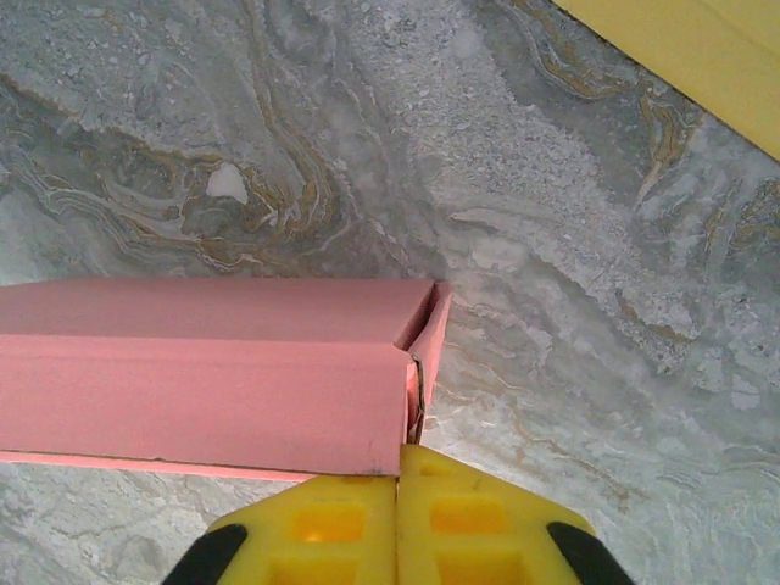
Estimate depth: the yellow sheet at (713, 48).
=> 7 inches.
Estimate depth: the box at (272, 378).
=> 3 inches.
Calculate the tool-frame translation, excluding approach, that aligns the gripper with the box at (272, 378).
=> 1 inch left, 1 inch up.
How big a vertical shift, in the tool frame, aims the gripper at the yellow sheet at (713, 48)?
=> 3 inches up.
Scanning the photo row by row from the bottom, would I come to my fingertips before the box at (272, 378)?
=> Yes.
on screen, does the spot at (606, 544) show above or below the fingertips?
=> In the photo, the spot at (606, 544) is below the fingertips.
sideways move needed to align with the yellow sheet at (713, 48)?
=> 5 inches right.
